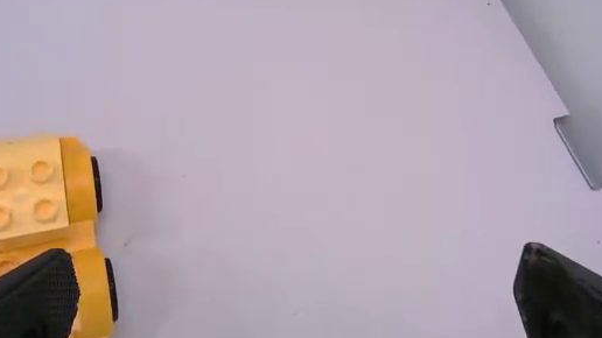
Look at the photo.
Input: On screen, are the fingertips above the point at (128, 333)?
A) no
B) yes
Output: B
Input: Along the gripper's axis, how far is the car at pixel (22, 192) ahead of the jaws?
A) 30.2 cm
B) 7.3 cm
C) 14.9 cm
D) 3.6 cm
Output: B
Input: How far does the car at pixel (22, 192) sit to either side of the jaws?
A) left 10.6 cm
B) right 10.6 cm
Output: A
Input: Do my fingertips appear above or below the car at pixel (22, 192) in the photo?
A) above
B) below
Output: B
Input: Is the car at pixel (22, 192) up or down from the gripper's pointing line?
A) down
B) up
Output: A
